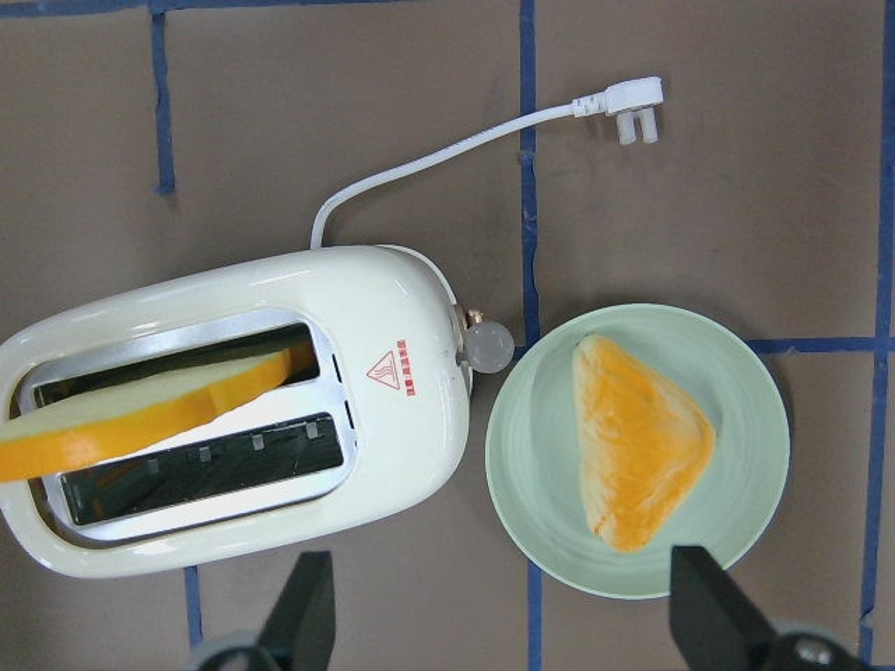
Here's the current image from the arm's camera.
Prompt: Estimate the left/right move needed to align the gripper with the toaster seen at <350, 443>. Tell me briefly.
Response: About 5.8 cm left.

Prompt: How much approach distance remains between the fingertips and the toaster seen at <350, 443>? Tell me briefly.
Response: It's 13.6 cm.

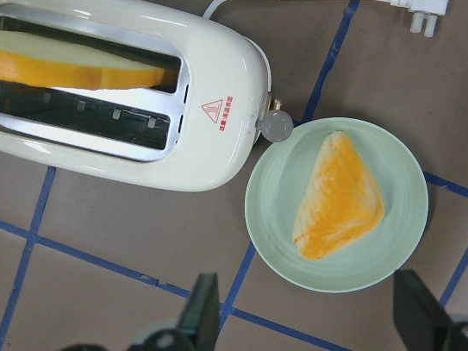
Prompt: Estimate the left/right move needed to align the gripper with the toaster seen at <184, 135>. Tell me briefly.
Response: About 7.8 cm left.

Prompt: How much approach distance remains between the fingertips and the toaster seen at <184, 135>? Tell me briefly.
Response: It's 13.4 cm.

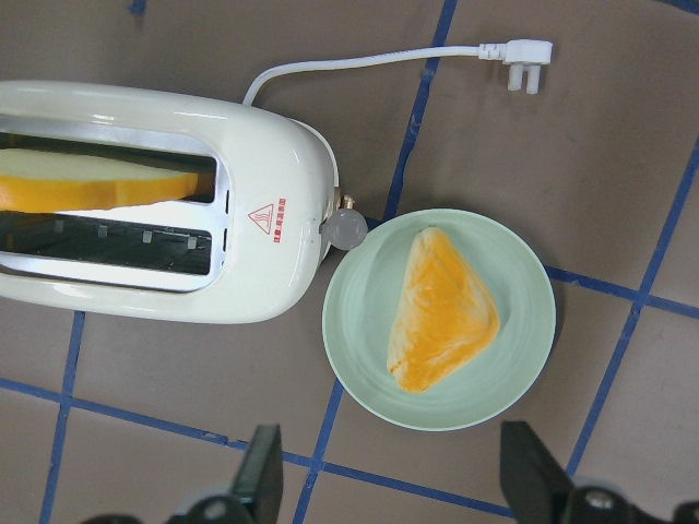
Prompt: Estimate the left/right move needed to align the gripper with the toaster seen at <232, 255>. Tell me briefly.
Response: About 8.1 cm left.

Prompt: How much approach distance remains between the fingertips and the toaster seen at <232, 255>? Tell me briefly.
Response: It's 13.7 cm.

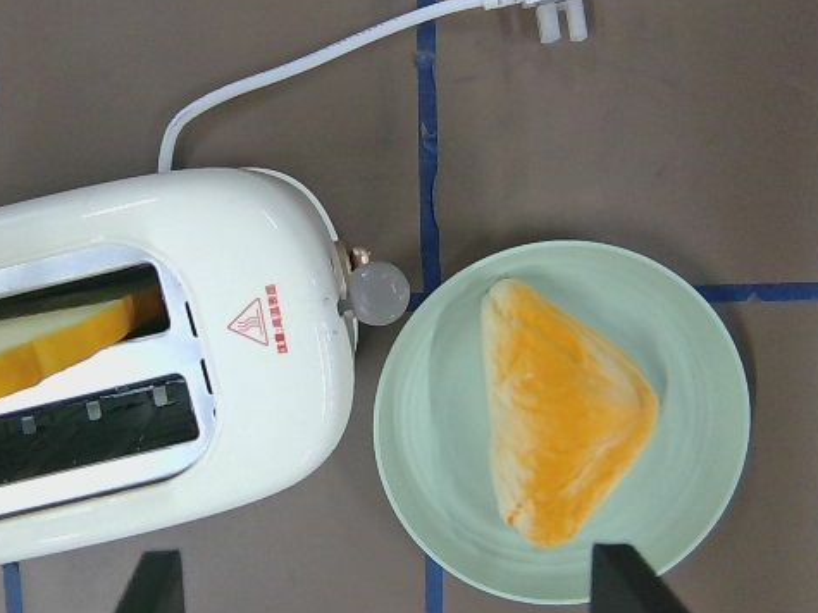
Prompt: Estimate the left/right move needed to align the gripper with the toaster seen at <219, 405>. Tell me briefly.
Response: About 5.0 cm left.

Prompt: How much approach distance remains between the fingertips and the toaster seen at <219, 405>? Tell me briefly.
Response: It's 13.3 cm.

